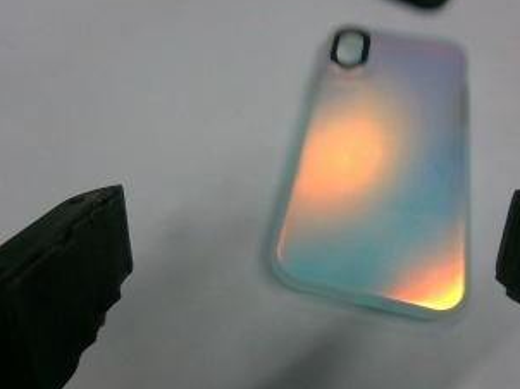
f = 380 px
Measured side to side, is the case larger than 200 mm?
no
